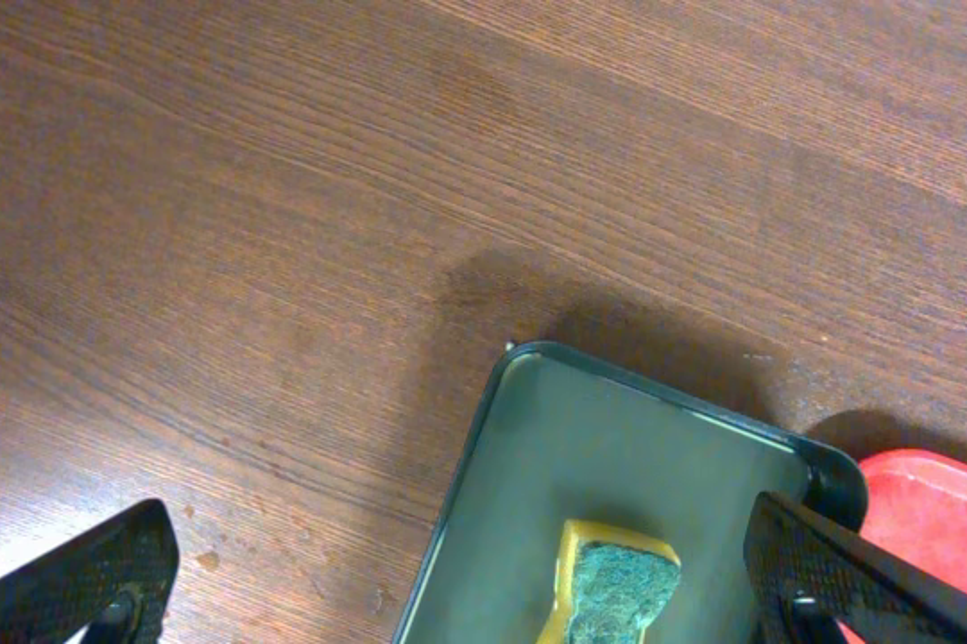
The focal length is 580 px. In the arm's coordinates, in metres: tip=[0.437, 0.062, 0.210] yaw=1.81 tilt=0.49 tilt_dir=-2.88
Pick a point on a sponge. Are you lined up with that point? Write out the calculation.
Sponge: pixel (616, 566)
Where the gripper would land: (469, 400)
Offset right in the image ≈ 0.072 m
Offset up in the image ≈ -0.076 m
Image right, in the arm's axes = (cos(yaw), sin(yaw)) = (cos(1.81), sin(1.81)) = (-0.237, 0.972)
Image up, in the arm's axes = (-sin(yaw), cos(yaw)) = (-0.972, -0.237)
Move = offset right * image right + offset up * image up = 0.072 * (-0.237, 0.972) + (-0.076) * (-0.972, -0.237) = (0.057, 0.088) m
Goal = tip + move = (0.437, 0.062) + (0.057, 0.088) = (0.494, 0.150) m
Distance to move = sqrt(0.057^2 + 0.088^2) = 0.105 m
Lined up (within 0.02 m)? 0.105 >= 0.02, so no
